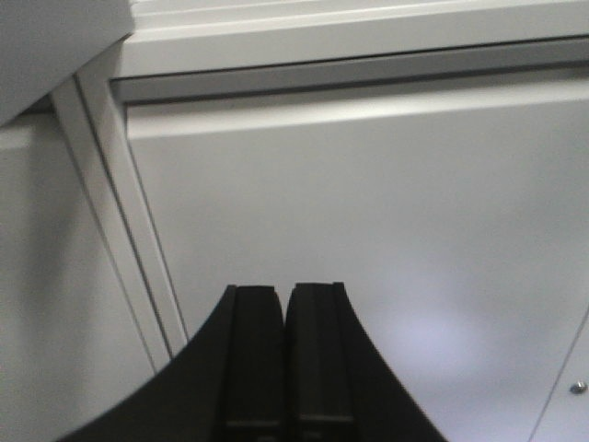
What's the distance to the spot at pixel (x=161, y=389) from the camera position?
Options: 7 centimeters | 5 centimeters
=> 7 centimeters
Need the closer of the spot at pixel (x=209, y=161) and the spot at pixel (x=186, y=353) to the camera.
Options: the spot at pixel (x=209, y=161) | the spot at pixel (x=186, y=353)
=> the spot at pixel (x=186, y=353)
Could you check if the spot at pixel (x=433, y=311) is closer to the camera than 100 centimeters?
Options: No | Yes
=> Yes
depth from camera for the spot at pixel (x=460, y=155)
Options: 36 centimeters | 21 centimeters
=> 36 centimeters
How far away does the spot at pixel (x=251, y=103) sit from the point where this was shot?
Options: 34 centimeters | 71 centimeters
=> 34 centimeters
